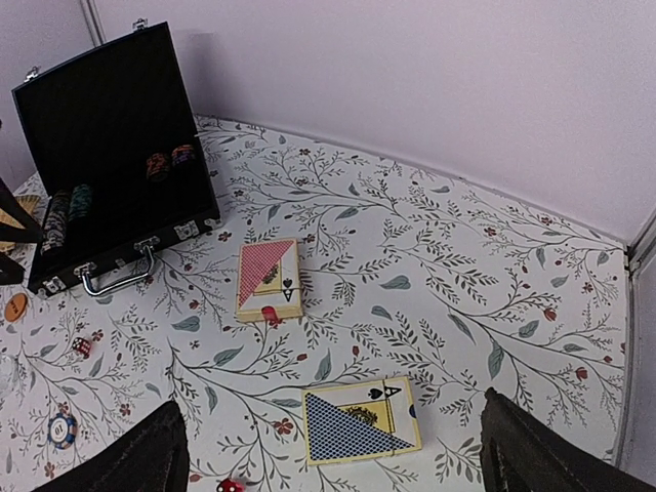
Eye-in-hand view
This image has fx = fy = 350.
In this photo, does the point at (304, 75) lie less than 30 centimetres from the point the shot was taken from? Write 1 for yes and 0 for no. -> 0
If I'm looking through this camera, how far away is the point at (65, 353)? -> 31.9 centimetres
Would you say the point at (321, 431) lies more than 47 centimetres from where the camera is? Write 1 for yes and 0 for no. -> 0
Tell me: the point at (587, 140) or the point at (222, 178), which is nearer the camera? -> the point at (587, 140)
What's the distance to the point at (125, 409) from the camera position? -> 27.9 centimetres
